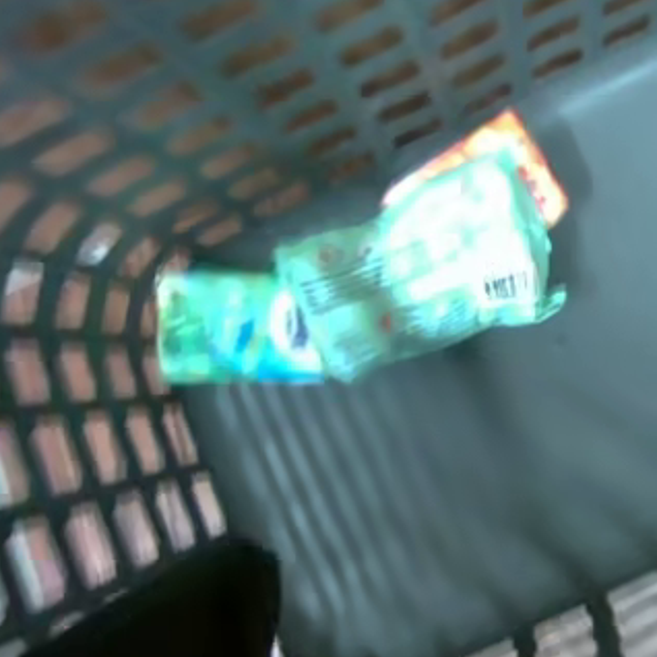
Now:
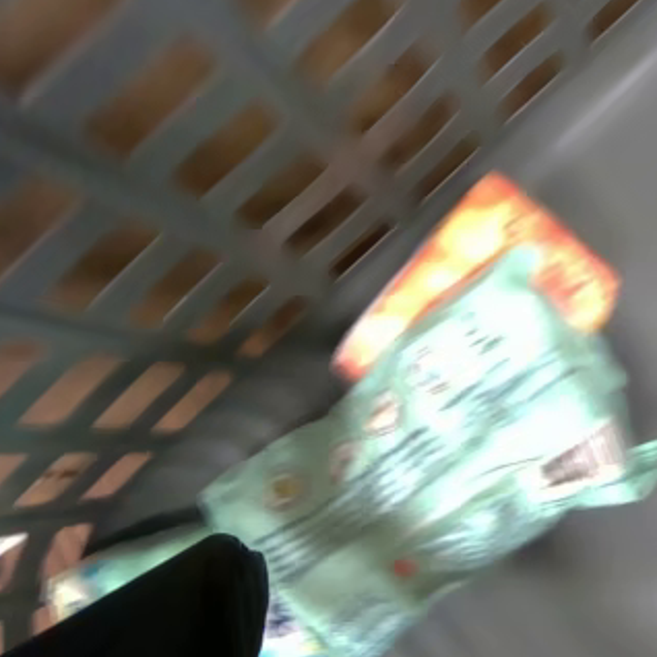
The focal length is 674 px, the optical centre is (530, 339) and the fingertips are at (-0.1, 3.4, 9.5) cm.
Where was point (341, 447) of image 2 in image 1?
[368, 241]
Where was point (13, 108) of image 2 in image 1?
out of view
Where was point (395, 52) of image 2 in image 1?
[480, 19]
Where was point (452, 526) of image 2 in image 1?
[423, 307]
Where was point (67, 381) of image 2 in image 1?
[228, 155]
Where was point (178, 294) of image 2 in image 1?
[306, 124]
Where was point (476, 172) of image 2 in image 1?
[502, 107]
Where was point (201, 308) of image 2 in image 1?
[310, 139]
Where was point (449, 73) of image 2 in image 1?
[508, 41]
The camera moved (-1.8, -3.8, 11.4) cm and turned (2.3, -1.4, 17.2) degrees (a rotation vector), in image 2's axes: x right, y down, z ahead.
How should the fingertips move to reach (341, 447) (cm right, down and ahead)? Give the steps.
Match in image 1: (368, 241)
Lens distortion: small
Without the rotation = (368, 241) rotated by (-2.3, 1.4, -17.2) degrees = (368, 318)
Parallax in y = 318 - 447 = -129 px
Pixels from centre = 318 - 339 = -21 px
Depth = (focal length × move down - pixels from centre × move ahead) / parallax = (674 × (-3.8) - (-21) × 11.4) / (-129) = (-2561.2 - (-239.4)) / (-129) = -2321.8 / (-129) = 18.0 cm
Right of the camera = (x - centre x) × depth / focal length = (341 - 530) × 18.0 / 674 = -5.0 cm
Down from the camera = (y - centre y) × depth / focal length = (447 - 339) × 18.0 / 674 = 2.9 cm
Offset = (right, down, depth) - fingertips = (-5.0, 2.9, 18.0) - (-0.1, 3.4, 9.5) = (-4.9, -0.5, 8.5) cm
If I closed now, would that point be between the fingertips? no
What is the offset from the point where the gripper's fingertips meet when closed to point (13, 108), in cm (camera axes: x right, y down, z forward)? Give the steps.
Match in image 1: out of view, so can't triangulate
Depth ≈ 10.0 cm
Right of the camera = (x - centre x) × depth / focal length = (13 - 530) × 10.0 / 674 = -7.7 cm
Down from the camera = (y - centre y) × depth / focal length = (108 - 339) × 10.0 / 674 = -3.4 cm
Offset = (right, down, depth) - fingertips = (-7.7, -3.4, 10.0) - (-0.1, 3.4, 9.5) = (-7.6, -6.8, 0.5) cm
If I closed now, would that point be between the fingertips? no
